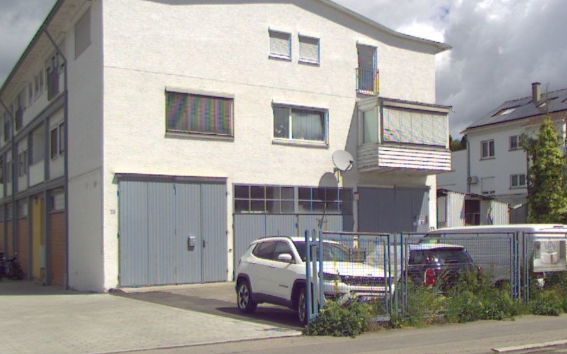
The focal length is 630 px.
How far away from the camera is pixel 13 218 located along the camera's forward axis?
3541 centimetres

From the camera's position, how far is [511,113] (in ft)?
153

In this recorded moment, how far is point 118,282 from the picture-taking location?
19477 mm

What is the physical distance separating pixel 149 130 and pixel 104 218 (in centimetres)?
308

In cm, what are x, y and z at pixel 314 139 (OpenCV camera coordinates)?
(119, -133, 2379)

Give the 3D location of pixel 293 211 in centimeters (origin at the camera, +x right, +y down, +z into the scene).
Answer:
(34, 125, 2316)

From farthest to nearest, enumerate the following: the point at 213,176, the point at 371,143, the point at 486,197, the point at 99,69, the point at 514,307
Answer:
the point at 486,197
the point at 371,143
the point at 213,176
the point at 99,69
the point at 514,307

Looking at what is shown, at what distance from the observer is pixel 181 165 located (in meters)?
21.0

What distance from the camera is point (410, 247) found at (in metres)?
10.8

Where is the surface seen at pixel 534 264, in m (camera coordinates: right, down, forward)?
(4.96, 1.67, 12.29)

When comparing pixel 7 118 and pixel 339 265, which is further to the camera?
pixel 7 118

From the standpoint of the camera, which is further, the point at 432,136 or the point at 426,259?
the point at 432,136

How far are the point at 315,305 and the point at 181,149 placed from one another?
12.5 meters

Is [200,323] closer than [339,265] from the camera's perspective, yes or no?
Yes

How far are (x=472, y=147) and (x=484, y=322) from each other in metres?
41.5

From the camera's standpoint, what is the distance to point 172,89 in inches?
847

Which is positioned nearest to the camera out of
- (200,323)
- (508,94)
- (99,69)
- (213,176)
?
(200,323)

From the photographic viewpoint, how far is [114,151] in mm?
19889

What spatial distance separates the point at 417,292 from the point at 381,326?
1534 millimetres

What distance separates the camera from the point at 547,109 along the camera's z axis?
39.2m

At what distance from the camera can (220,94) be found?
2244 cm

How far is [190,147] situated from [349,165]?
6.66 metres

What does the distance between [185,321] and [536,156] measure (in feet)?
109
